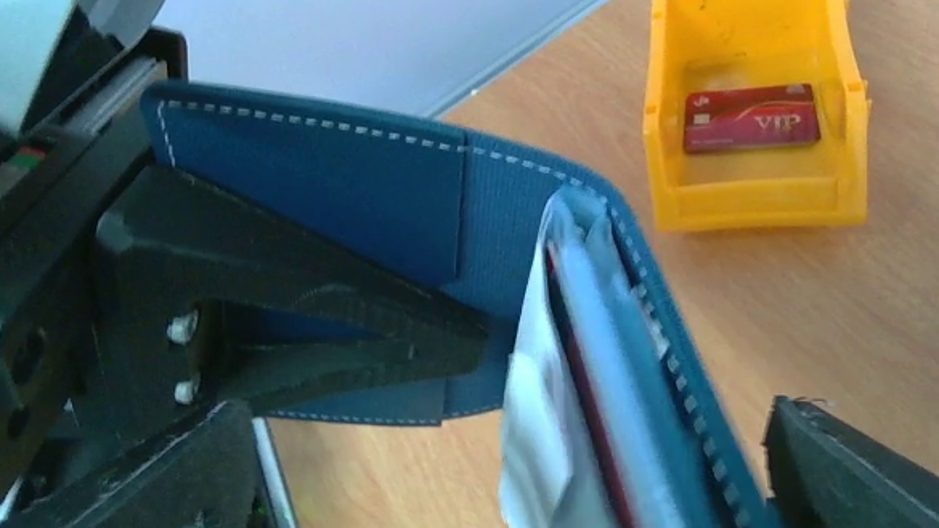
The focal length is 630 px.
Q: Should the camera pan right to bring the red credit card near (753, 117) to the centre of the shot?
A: yes
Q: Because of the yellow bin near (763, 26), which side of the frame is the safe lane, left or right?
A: left
